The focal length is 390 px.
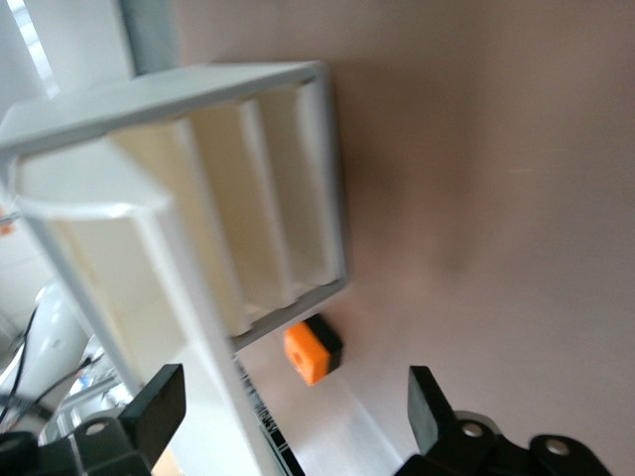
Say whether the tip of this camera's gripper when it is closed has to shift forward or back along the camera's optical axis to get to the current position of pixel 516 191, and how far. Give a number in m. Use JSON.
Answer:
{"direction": "forward", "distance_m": 0.103}

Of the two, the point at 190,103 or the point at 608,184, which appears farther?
the point at 190,103

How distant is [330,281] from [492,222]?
0.254 m

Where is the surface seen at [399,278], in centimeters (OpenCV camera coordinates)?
(8.5, 3.9, 41.6)

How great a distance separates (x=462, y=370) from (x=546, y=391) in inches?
3.44

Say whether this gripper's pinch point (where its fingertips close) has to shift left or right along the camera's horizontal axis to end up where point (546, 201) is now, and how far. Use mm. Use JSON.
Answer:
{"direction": "right", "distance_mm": 160}

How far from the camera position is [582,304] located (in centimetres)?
25.9

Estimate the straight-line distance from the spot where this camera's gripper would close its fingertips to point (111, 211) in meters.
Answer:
0.145

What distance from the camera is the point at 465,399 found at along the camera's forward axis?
15.85 inches

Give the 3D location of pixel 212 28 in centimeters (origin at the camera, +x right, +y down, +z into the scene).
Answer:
(-15.3, -30.5, 54.3)

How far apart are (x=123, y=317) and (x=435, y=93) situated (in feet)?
1.053

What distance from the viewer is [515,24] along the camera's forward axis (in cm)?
22.7

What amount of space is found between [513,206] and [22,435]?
288 mm

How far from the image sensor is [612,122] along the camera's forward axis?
8.13 inches

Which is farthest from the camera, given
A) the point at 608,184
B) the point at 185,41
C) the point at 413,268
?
the point at 185,41

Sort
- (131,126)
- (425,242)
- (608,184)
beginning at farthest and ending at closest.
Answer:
(425,242) > (131,126) > (608,184)

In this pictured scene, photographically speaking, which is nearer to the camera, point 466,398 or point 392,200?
point 392,200

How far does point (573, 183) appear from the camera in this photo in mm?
234

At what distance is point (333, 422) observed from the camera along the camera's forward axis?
78.4 centimetres

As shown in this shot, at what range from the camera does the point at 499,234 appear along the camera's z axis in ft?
0.958

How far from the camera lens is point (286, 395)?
101.7 centimetres

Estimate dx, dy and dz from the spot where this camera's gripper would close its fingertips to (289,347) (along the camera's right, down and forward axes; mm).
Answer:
(-45, 123, 513)

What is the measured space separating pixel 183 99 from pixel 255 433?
0.966ft

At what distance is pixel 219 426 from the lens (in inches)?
13.43

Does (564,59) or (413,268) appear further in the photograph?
(413,268)

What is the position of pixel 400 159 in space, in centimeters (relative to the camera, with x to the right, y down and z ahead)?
(7.2, -7.5, 34.6)

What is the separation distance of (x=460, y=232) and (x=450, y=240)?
0.047ft
